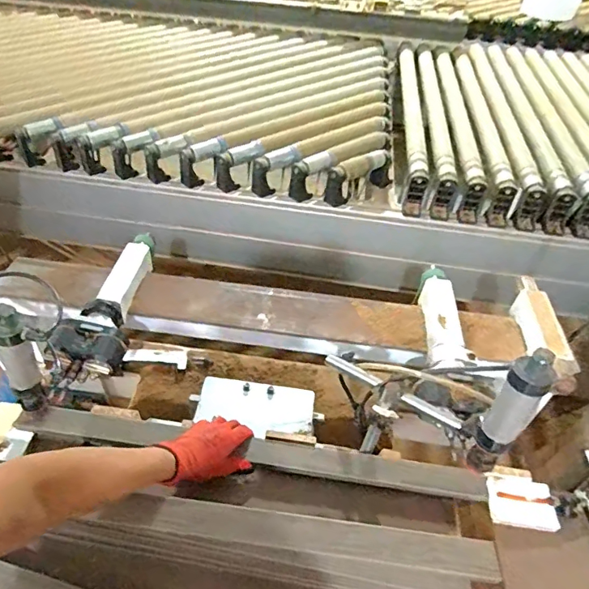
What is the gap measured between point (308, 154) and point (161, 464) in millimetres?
1093

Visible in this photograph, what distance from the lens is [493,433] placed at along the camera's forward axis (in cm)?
66.9

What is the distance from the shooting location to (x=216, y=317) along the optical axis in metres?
1.047

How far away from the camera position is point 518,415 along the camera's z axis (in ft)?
2.131

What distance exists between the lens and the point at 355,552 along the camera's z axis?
1.939 feet

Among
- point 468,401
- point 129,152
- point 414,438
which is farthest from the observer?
point 129,152

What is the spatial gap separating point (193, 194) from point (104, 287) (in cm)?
54.2

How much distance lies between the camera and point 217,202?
4.803 feet

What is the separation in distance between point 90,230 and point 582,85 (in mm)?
2032

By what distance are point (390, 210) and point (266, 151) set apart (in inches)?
16.00

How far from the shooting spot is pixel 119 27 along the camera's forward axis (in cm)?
216.3

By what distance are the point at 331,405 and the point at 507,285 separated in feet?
2.434

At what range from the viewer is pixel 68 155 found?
140.0cm

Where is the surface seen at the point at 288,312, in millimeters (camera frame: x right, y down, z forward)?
(-18, 42, 1066)

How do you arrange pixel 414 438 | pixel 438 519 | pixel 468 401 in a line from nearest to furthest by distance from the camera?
pixel 438 519 < pixel 468 401 < pixel 414 438

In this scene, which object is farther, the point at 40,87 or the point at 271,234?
the point at 40,87

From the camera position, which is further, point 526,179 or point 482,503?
point 526,179

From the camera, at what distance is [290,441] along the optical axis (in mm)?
775

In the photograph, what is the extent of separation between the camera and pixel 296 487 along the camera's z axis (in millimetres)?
756

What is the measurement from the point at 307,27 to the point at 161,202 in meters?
1.204

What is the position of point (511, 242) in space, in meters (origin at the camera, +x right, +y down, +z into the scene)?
(0.620, -0.145, 1.444)

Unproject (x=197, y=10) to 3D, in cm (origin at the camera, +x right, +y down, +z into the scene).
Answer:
(-46.0, -131.4, 223.9)

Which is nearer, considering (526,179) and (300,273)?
(526,179)
